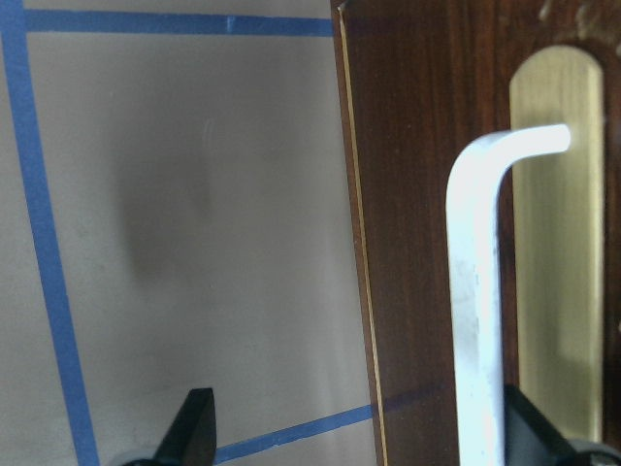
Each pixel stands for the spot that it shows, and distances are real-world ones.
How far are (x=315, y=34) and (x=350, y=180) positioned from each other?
85mm

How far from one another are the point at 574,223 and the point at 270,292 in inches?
6.87

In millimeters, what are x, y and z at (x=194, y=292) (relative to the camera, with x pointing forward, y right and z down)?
(248, -65, 32)

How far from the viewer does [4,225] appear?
213mm

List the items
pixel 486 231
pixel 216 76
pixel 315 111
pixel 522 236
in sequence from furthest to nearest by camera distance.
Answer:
pixel 315 111 → pixel 216 76 → pixel 522 236 → pixel 486 231

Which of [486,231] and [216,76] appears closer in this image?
[486,231]

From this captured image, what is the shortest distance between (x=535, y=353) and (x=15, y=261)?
22.8 cm

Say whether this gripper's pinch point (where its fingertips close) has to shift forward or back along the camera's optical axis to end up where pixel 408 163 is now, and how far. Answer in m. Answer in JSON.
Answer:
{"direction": "forward", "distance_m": 0.048}

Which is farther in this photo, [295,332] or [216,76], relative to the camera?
[295,332]

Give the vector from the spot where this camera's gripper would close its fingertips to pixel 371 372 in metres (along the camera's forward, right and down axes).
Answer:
(0.127, 0.025, 0.030)

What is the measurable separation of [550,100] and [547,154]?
0.015 meters

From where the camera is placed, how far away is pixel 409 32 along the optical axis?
0.190m

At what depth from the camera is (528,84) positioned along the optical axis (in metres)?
0.132

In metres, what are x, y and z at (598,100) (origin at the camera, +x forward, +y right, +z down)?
(0.114, 0.073, -0.034)

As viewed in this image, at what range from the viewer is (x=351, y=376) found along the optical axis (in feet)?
0.950

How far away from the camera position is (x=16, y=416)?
0.225 meters

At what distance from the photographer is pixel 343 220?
0.274 metres

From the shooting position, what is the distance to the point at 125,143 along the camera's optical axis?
0.747 feet

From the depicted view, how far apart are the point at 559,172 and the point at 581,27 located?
0.125ft

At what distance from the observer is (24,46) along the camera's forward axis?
208 mm

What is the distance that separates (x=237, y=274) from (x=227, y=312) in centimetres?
2.2

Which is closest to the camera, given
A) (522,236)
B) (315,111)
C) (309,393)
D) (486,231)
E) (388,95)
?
(486,231)

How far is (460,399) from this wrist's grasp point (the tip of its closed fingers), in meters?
0.041

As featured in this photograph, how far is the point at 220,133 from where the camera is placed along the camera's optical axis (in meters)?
0.243

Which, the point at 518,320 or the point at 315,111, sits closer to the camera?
the point at 518,320

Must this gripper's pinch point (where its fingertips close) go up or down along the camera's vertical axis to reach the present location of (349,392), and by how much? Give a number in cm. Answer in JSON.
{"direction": "down", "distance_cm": 4.4}

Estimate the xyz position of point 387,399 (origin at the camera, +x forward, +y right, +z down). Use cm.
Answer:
(27.1, 4.5, 9.9)
